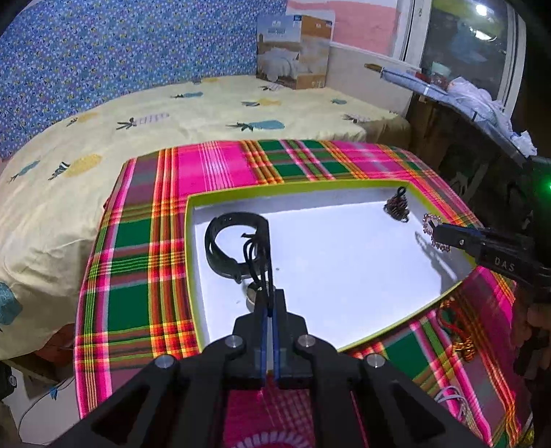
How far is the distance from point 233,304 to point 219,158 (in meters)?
0.21

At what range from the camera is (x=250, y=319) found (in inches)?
3.46

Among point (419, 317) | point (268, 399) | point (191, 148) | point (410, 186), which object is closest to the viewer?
point (268, 399)

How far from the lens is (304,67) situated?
111.2 centimetres

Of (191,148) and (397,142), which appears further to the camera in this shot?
(397,142)

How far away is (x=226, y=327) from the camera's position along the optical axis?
13.7 centimetres

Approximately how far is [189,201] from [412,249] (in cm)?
23.4

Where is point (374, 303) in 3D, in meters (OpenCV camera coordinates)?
(0.082, 0.064, 0.163)

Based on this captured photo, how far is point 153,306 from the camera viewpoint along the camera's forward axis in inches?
5.43

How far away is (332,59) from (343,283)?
1.55m

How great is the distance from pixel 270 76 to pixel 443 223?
1.48m

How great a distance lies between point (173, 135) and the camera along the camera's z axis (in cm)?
52.1

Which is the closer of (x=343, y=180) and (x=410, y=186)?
(x=343, y=180)

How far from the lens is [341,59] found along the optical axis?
1123 millimetres

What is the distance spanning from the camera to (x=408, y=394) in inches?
1.59

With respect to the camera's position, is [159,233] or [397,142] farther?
[397,142]

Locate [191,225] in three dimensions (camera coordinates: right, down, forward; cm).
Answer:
(-7.0, 0.1, 17.8)

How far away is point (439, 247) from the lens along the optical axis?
19.9cm

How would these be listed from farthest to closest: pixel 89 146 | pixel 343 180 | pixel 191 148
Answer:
pixel 89 146
pixel 191 148
pixel 343 180

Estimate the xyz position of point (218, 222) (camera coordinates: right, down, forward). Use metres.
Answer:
(-0.050, -0.002, 0.190)

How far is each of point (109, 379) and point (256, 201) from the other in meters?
0.20

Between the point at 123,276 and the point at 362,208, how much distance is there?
260 millimetres

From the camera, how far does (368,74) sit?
1067 millimetres
